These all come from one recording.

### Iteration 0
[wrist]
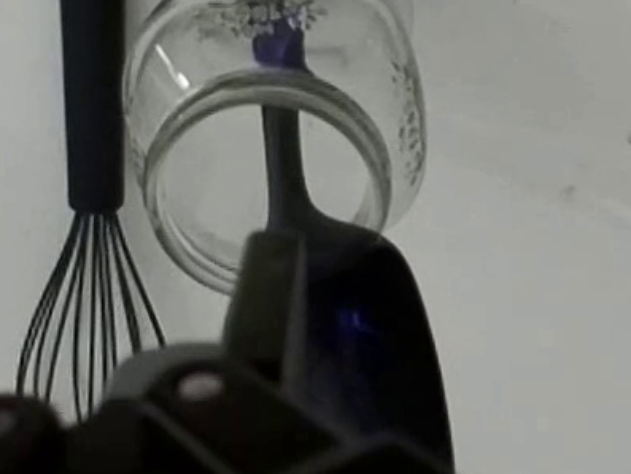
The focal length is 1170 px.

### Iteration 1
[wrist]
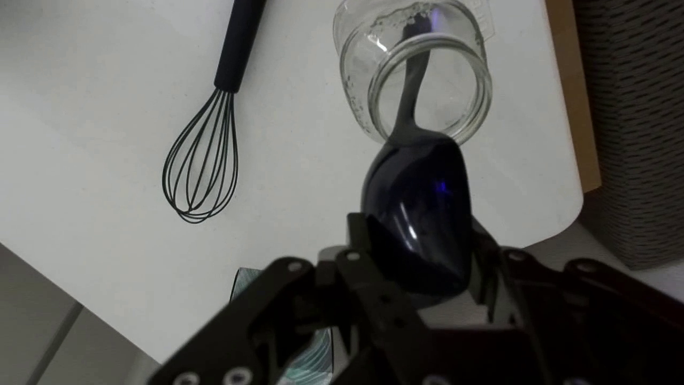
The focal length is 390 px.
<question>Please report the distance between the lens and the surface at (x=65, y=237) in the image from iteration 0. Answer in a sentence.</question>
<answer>The surface at (x=65, y=237) in the image from iteration 0 sits about 0.508 metres away.</answer>

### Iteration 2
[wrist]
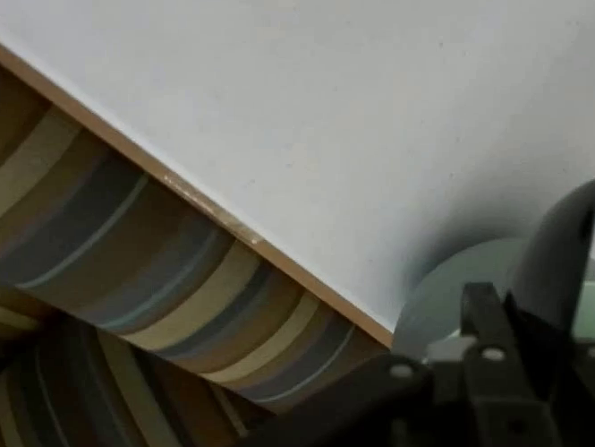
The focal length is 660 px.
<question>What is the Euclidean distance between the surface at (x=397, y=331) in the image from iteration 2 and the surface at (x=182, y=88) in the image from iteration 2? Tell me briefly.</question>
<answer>Roughly 0.170 metres in a straight line.</answer>
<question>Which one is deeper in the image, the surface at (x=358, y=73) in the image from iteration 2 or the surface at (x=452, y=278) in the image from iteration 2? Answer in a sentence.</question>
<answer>It would be the surface at (x=452, y=278) in the image from iteration 2.</answer>
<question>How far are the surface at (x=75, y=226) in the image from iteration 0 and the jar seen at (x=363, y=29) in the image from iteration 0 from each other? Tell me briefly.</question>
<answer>Around 0.229 metres, point to point.</answer>
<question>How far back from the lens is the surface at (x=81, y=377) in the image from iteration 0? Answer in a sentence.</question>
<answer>I'd say 0.543 metres.</answer>
